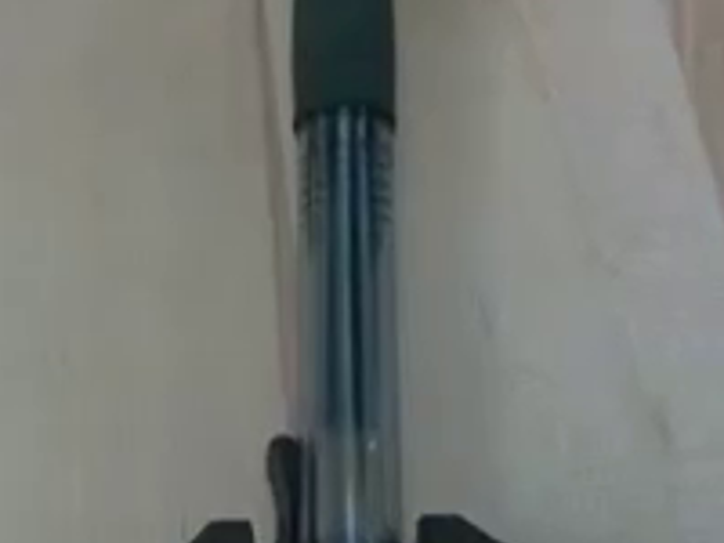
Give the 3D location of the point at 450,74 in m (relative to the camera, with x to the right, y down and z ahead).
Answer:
(0.009, -0.022, 0.137)

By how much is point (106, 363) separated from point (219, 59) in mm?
40

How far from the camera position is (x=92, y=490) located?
0.405 feet

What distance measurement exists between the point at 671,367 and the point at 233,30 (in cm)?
6.6

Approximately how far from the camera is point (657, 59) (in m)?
0.13

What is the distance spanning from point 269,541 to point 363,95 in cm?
4.7

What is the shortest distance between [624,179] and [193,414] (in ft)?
0.17

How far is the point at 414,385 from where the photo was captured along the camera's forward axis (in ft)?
0.40

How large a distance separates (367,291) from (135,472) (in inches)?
1.26

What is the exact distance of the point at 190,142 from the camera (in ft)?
0.46

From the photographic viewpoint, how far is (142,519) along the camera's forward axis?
0.397ft

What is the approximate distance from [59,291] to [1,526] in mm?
28

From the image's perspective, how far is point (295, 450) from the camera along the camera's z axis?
0.11m

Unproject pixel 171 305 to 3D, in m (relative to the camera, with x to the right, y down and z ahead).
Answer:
(-0.022, 0.004, 0.131)

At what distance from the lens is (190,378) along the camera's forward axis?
12.7 centimetres

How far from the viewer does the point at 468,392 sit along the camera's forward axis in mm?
120

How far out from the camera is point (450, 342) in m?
0.12

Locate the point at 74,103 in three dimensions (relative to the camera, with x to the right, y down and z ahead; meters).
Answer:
(-0.037, -0.021, 0.147)
